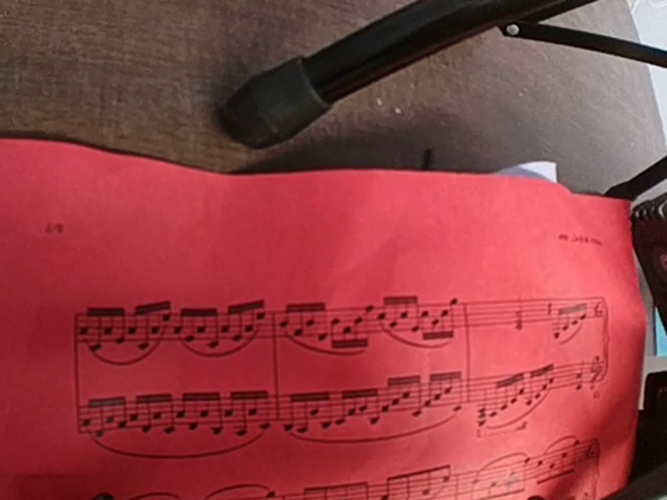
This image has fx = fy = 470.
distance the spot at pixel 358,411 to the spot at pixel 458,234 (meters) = 0.06
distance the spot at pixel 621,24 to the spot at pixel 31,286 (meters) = 0.68
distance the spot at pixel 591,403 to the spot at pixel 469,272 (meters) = 0.07
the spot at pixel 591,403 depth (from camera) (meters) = 0.14
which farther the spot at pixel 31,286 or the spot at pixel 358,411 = spot at pixel 358,411
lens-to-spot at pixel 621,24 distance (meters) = 0.50
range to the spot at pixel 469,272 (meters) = 0.13
